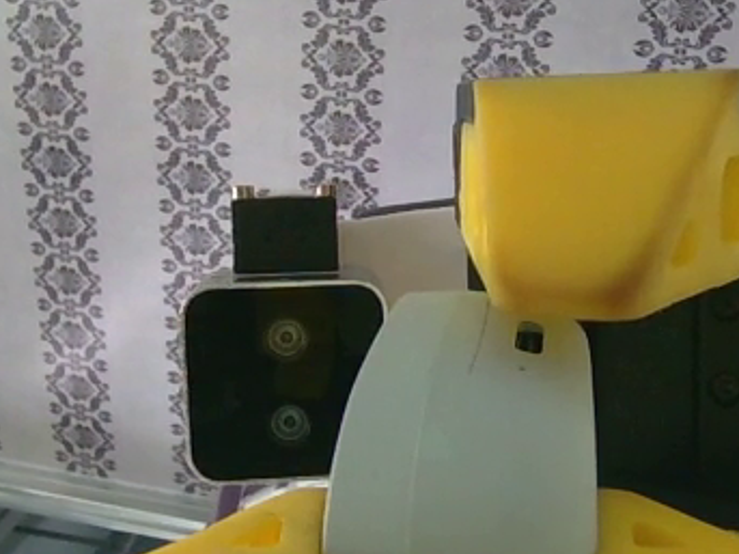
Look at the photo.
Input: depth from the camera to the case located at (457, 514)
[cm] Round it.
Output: The photo places the case located at (457, 514) at a depth of 8 centimetres.
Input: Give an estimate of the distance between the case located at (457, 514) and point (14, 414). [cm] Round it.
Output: In the real scene, the case located at (457, 514) and point (14, 414) are separated by 94 centimetres, point to point.
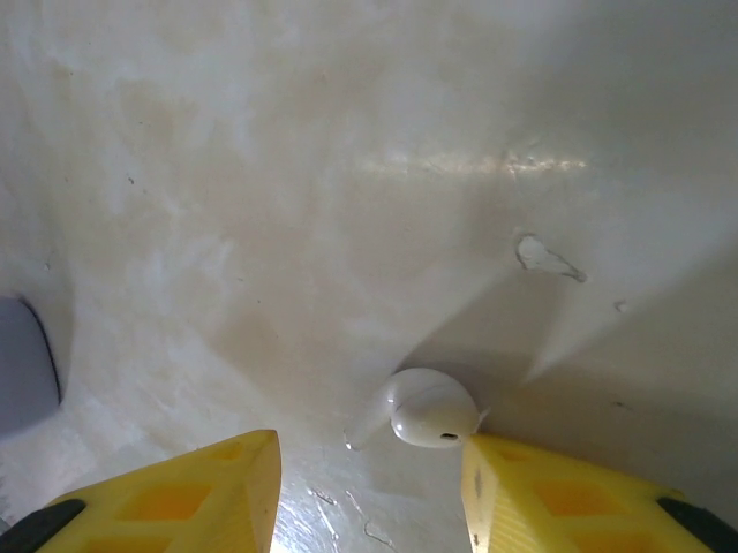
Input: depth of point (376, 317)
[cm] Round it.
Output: The photo places point (376, 317) at a depth of 10 centimetres.
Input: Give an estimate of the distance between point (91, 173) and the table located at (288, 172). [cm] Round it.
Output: In the real scene, point (91, 173) and the table located at (288, 172) are separated by 8 centimetres, point to point.
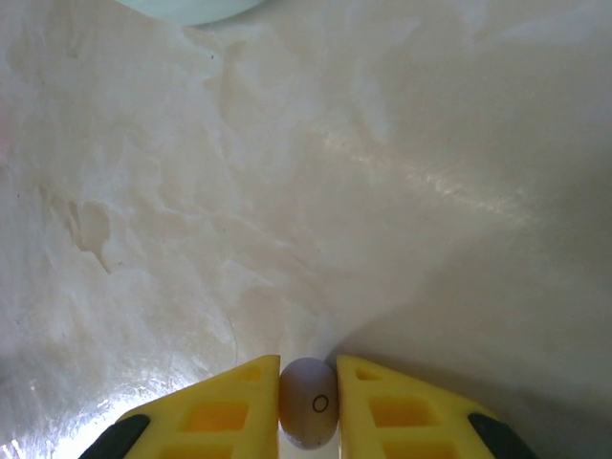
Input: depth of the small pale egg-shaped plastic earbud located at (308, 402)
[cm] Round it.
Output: The photo places the small pale egg-shaped plastic earbud located at (308, 402) at a depth of 9 centimetres.
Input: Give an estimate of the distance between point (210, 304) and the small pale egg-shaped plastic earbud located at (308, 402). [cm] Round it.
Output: In the real scene, point (210, 304) and the small pale egg-shaped plastic earbud located at (308, 402) are separated by 5 centimetres, point to point.
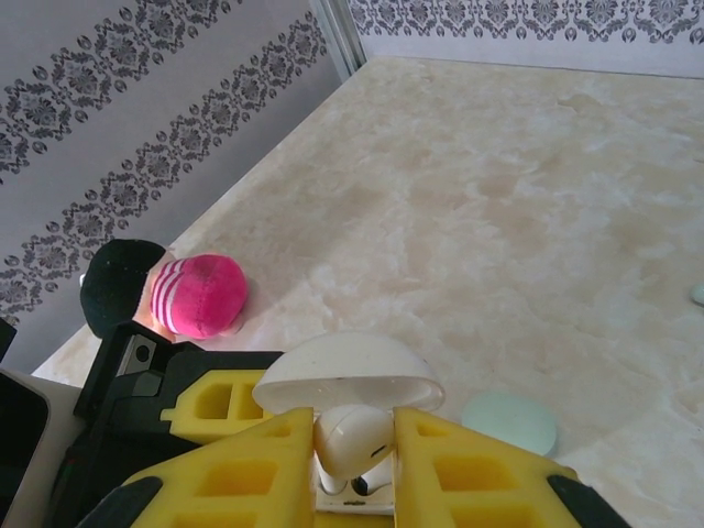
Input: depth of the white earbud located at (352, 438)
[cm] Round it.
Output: The photo places the white earbud located at (352, 438) at a depth of 9 centimetres.
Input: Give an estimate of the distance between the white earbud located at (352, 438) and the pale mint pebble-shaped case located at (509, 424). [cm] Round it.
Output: In the real scene, the white earbud located at (352, 438) and the pale mint pebble-shaped case located at (509, 424) are separated by 23 centimetres, point to point.
